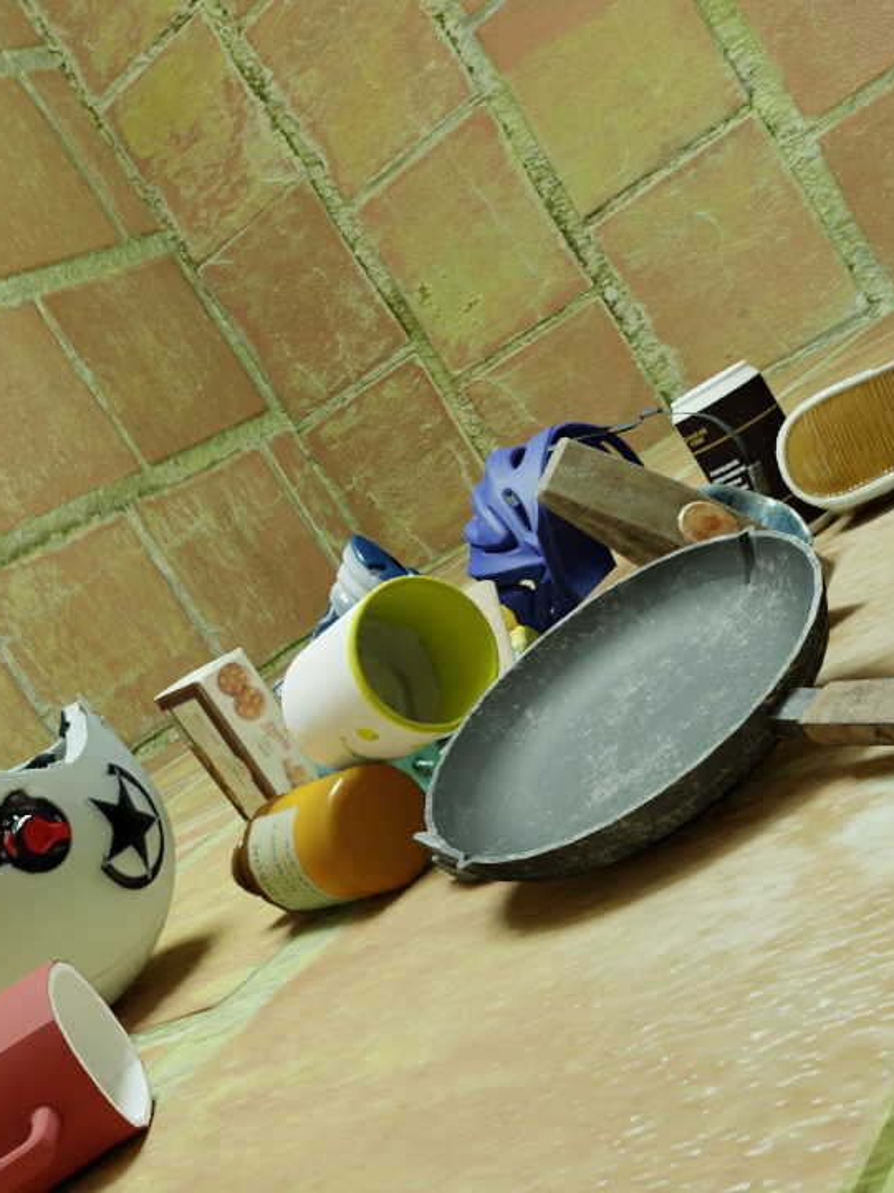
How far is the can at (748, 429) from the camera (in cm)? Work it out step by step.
Opposite edges: (723, 370), (812, 521)
Real size ≈ 12.5 cm
Apparent size = √((812 − 723)² + (521 − 370)²) = 175 px
Focal length ≈ 1520 px
Distance from the camera = focal length × real size ÷ apparent size = 1520 × 12.5 ÷ 175 = 108.6 cm
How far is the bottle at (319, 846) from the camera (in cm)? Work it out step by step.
Opposite edges: (231, 865), (425, 817)
Real size ≈ 11.0 cm
Apparent size = √((425 − 231)² + (865 − 817)²) = 200 px
Distance from the camera = focal length × real size ÷ apparent size = 1520 × 11.0 ÷ 200 = 83.6 cm
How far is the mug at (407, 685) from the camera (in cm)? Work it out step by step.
Opposite edges: (305, 754), (480, 604)
Real size ≈ 12.1 cm
Apparent size = √((480 − 305)² + (754 − 604)²) = 230 px
Distance from the camera = focal length × real size ÷ apparent size = 1520 × 12.1 ÷ 230 = 80.0 cm
